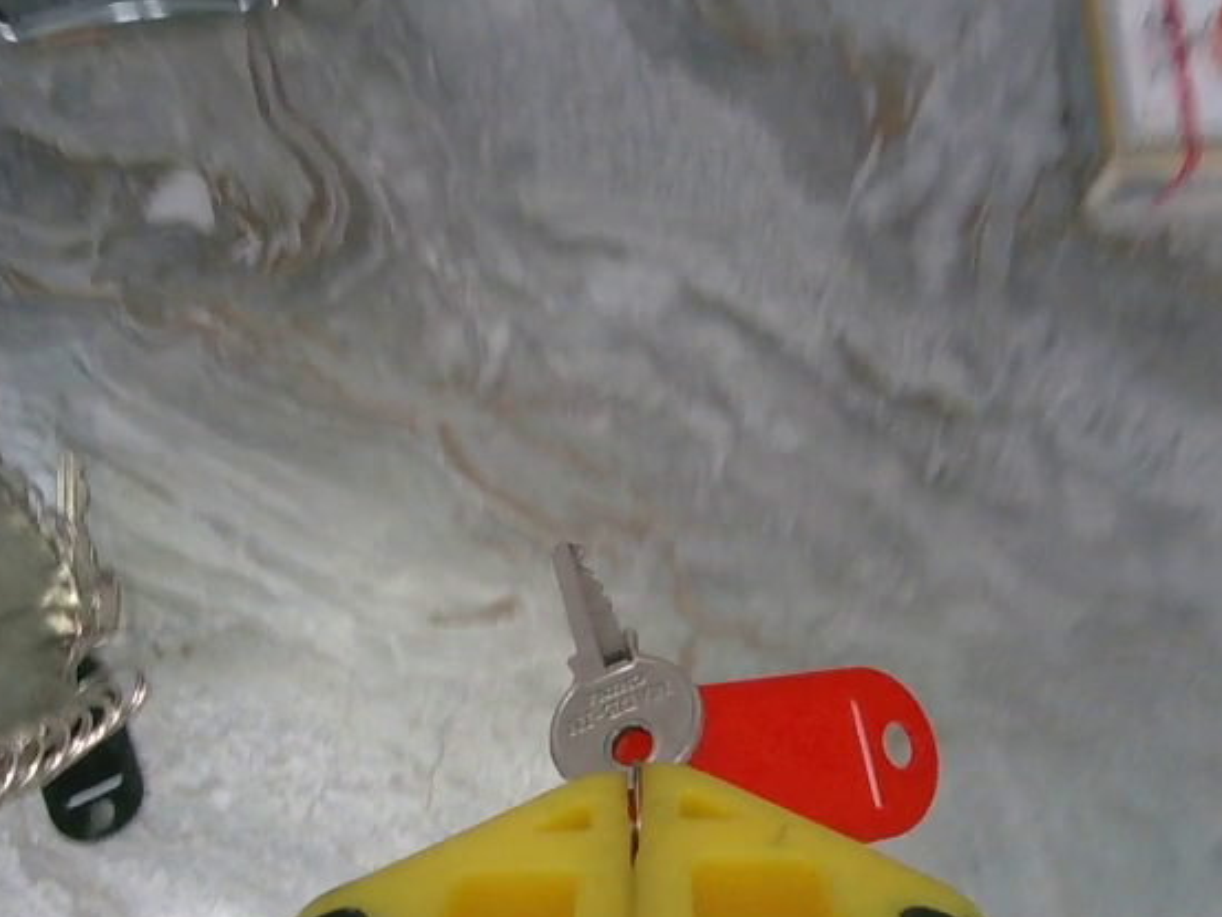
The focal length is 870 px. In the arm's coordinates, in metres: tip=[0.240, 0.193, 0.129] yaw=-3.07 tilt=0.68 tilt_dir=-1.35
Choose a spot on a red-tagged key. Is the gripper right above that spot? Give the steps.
Red-tagged key: at (622, 712)
Spot straight below the gripper: (690, 750)
Offset right in the image ≈ -0.002 m
Offset up in the image ≈ 0.011 m
Image right, in the arm's axes = (cos(yaw), sin(yaw)) = (cos(-3.07), sin(-3.07)) = (-0.997, -0.072)
Image up, in the arm's axes = (-sin(yaw), cos(yaw)) = (0.072, -0.997)
Move = offset right × image right + offset up × image up = -0.002 × (-0.997, -0.072) + 0.011 × (0.072, -0.997) = (0.003, -0.011) m
Goal = tip + move = (0.240, 0.193) + (0.003, -0.011) = (0.243, 0.182) m
Distance to move = √(0.003² + (-0.011)²) = 0.011 m
Lined up (within 0.02 m)? 0.011 < 0.02, so yes
